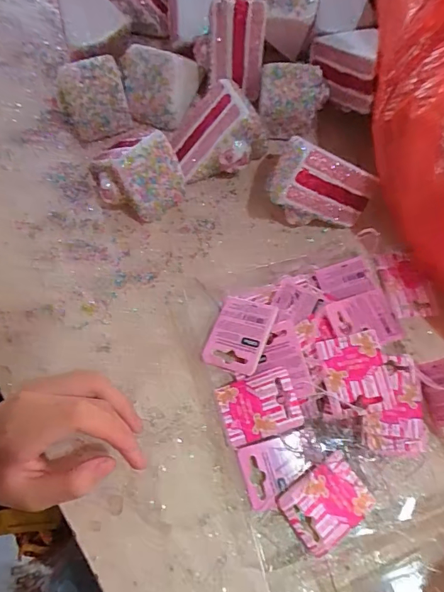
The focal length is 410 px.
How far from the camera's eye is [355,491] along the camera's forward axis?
0.29 metres

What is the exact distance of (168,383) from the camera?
1.064ft

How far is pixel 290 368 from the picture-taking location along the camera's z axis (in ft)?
1.01

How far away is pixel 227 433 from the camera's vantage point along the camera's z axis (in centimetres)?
30.7

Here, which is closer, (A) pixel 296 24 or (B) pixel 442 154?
(B) pixel 442 154

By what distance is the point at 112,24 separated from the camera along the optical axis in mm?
408

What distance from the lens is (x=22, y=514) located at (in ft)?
1.26

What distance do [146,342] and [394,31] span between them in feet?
1.07

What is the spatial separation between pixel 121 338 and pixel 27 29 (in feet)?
1.28

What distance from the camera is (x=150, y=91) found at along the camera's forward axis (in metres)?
0.39

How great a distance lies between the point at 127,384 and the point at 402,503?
0.22 meters

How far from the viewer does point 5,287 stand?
35.4cm

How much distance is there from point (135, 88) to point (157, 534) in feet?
1.25

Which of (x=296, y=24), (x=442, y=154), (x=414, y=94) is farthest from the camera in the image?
(x=296, y=24)

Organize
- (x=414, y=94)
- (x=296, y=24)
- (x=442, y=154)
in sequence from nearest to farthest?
(x=442, y=154), (x=414, y=94), (x=296, y=24)

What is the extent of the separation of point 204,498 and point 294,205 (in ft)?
0.78

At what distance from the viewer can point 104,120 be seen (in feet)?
1.28

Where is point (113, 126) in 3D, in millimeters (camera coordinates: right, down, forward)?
(-105, -165, 398)

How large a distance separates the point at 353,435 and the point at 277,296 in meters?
0.12

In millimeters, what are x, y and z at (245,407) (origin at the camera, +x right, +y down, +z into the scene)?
(18, 83, 308)

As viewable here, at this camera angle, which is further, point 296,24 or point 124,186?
point 296,24

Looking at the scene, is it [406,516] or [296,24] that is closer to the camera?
[406,516]

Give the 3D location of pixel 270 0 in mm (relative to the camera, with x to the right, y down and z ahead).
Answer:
(45, -271, 377)
